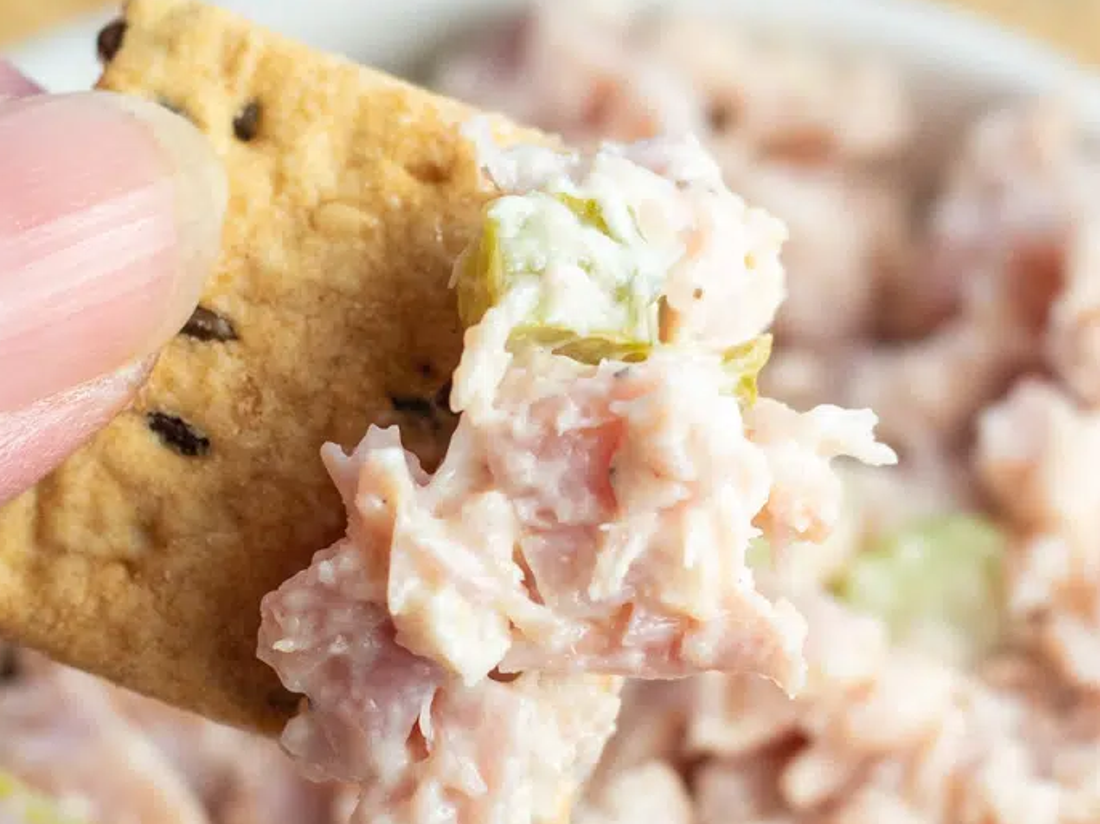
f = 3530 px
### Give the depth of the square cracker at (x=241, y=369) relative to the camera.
16.7 cm

